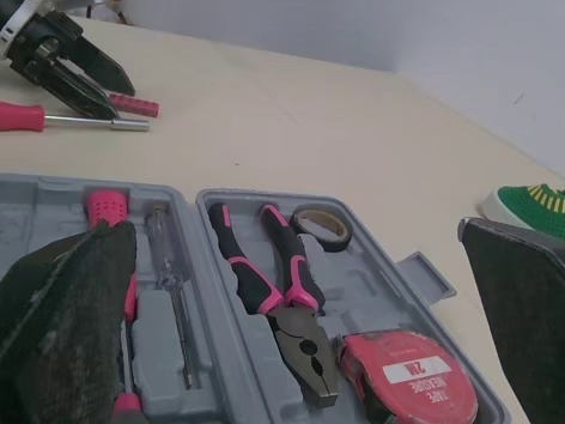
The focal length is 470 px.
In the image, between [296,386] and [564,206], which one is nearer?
[296,386]

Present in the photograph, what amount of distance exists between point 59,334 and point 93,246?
0.019 meters

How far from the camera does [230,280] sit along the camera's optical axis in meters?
0.250

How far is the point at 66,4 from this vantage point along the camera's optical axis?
374 millimetres

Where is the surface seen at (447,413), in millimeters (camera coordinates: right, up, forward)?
(73, -90, 219)

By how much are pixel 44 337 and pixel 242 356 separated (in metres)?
0.160

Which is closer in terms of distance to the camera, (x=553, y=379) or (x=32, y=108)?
(x=553, y=379)

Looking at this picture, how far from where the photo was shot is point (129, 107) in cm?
41.6

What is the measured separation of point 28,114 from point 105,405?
33.0 cm

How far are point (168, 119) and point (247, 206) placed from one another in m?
0.166

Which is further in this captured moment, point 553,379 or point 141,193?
point 141,193

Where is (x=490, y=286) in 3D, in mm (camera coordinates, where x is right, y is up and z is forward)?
(39, -14, 91)

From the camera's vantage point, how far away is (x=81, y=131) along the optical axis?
1.226 ft

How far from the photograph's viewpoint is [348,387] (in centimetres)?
22.9

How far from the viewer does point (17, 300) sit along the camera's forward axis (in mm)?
63

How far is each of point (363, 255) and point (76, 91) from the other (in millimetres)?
264

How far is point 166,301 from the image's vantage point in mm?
228

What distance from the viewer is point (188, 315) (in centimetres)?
22.3

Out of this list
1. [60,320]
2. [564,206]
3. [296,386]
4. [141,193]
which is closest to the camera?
[60,320]

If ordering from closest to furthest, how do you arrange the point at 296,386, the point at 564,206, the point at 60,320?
the point at 60,320
the point at 296,386
the point at 564,206

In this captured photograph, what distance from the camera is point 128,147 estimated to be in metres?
0.372

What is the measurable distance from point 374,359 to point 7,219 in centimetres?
20.7

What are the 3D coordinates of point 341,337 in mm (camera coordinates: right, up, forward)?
(29, -62, 243)
